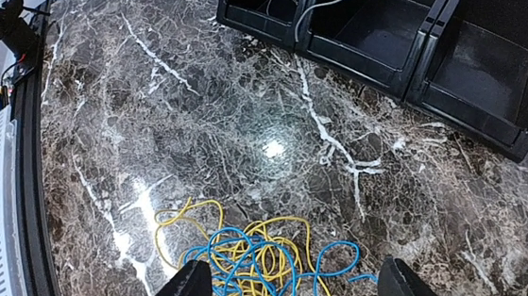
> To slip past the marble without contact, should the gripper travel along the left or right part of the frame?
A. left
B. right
B
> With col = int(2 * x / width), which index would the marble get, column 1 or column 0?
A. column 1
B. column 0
B
